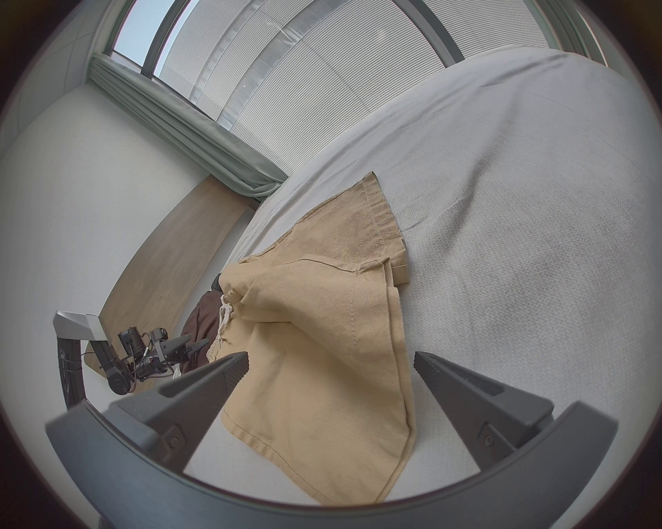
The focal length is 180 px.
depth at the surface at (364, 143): 16.7 inches.
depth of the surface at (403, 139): 11.1 inches.
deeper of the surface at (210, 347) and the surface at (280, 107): The surface at (280, 107).
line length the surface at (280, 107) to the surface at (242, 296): 49.1 inches.
